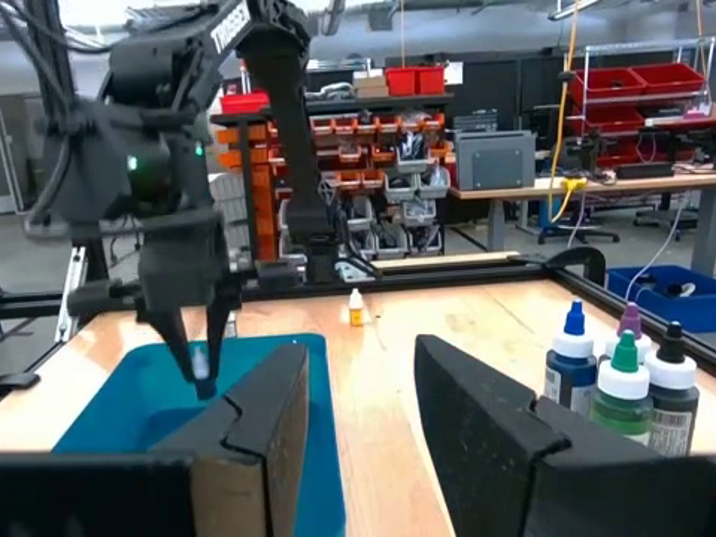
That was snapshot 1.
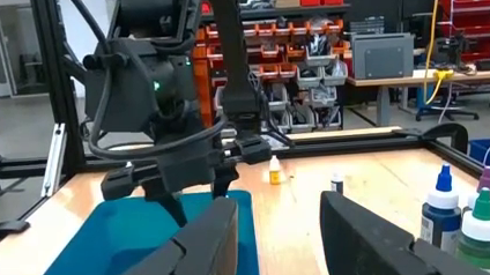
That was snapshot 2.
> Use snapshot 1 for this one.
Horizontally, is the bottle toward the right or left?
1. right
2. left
1
